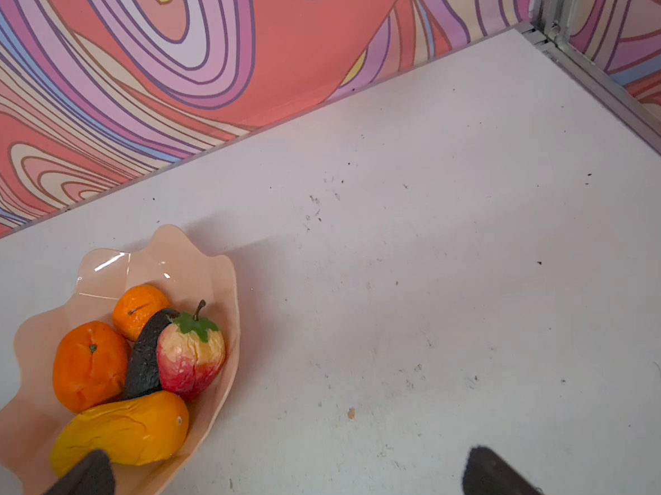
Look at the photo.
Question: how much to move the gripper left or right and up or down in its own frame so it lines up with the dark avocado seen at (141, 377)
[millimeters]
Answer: To line the gripper up with the dark avocado seen at (141, 377) in its own frame, it should move 122 mm left and 152 mm down.

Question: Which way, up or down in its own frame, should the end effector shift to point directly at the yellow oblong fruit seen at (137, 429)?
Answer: It's down.

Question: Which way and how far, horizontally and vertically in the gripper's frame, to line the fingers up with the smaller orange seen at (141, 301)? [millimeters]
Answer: Go 139 mm left and 122 mm down.

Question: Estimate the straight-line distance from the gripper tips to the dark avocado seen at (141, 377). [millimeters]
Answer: 271 mm.

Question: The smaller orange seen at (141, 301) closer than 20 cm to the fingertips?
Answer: No

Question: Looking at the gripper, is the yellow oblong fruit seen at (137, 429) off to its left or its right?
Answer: Easy: left.

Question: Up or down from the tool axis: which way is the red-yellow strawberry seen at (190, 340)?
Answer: Move down.

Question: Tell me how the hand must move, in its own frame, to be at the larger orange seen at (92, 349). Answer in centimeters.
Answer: Go 17.0 cm left, 13.9 cm down and 20.8 cm forward.

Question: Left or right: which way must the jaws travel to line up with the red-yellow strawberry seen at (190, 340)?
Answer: Left, that's it.

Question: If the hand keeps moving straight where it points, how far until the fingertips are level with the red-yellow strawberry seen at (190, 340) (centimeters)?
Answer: That'd be 17.6 cm.

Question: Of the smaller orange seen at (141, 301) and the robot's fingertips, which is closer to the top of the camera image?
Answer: The smaller orange seen at (141, 301) is closer to the top edge than the robot's fingertips.

